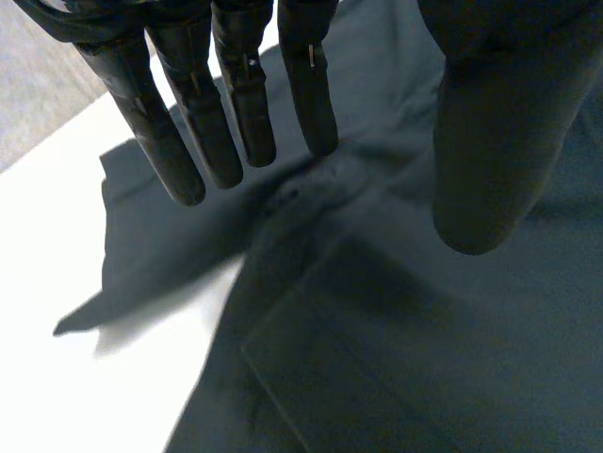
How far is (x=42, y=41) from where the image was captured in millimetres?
555

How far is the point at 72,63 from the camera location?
59.0 centimetres

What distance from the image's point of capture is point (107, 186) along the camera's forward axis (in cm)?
38.6

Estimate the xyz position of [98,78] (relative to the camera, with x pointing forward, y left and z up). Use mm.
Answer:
(623, 347, 256)

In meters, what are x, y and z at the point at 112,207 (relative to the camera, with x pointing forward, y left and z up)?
(0.357, 0.184, 0.022)

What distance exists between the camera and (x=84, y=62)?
602mm

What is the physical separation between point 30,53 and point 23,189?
0.739 ft

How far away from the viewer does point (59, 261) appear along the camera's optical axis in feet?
1.07

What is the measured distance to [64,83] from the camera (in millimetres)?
590

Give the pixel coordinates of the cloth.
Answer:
[425, 329]

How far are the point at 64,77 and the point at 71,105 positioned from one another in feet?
0.14

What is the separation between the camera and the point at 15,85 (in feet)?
1.79

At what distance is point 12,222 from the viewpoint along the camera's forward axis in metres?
0.42
